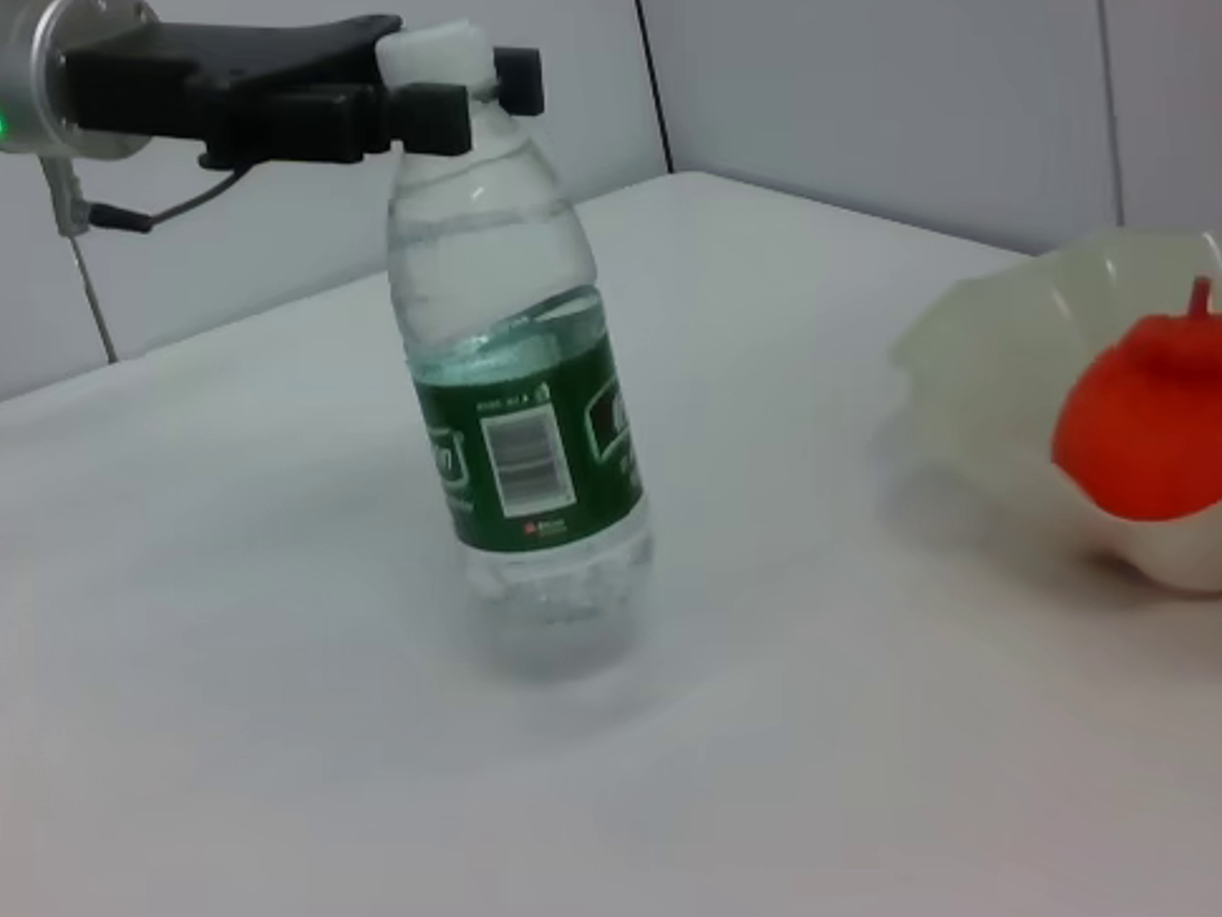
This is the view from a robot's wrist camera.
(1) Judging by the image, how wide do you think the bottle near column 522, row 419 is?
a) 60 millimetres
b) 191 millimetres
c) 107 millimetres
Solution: a) 60 millimetres
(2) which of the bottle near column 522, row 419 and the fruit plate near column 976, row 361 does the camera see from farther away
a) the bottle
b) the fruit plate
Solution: b) the fruit plate
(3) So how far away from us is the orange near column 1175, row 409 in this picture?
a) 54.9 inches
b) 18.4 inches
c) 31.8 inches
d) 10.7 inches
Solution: b) 18.4 inches
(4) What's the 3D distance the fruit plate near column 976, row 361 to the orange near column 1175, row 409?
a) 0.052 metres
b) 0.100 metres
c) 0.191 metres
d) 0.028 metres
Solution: b) 0.100 metres
